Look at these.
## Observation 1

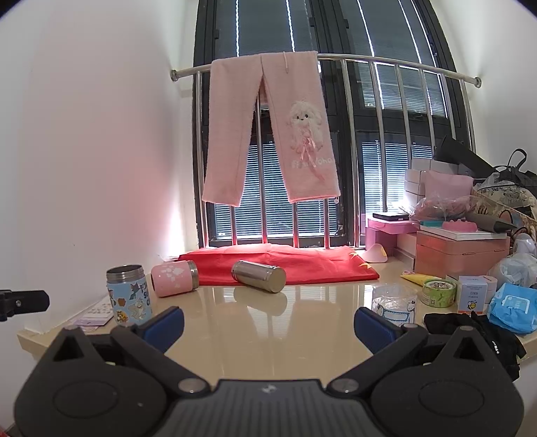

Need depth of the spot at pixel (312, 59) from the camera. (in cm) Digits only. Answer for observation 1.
98.1

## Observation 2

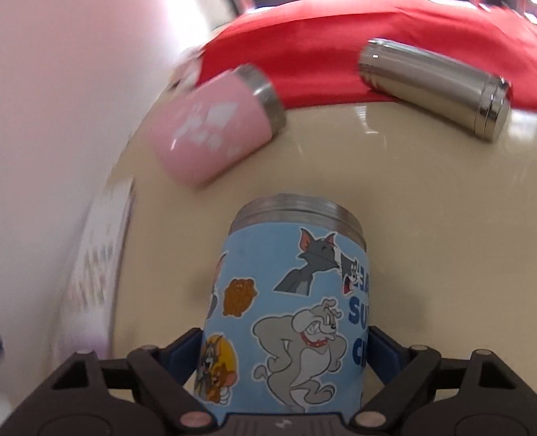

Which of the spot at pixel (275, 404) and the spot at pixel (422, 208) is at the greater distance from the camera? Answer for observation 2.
spot at pixel (422, 208)

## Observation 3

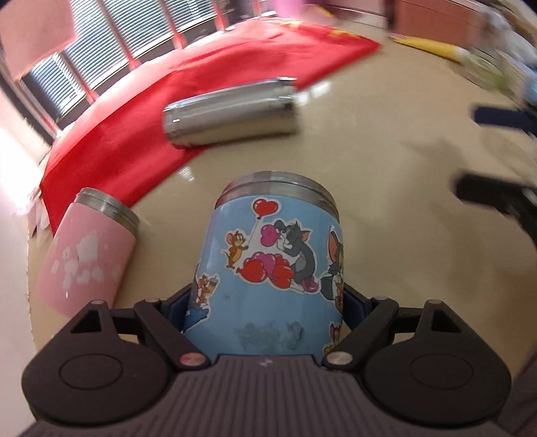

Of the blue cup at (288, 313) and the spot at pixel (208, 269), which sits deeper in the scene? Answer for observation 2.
spot at pixel (208, 269)

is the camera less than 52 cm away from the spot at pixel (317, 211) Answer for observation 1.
No.

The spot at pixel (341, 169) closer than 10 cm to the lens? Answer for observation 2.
No.

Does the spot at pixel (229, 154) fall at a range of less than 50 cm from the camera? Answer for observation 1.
No.

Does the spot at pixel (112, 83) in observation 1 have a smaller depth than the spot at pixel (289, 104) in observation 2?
No.

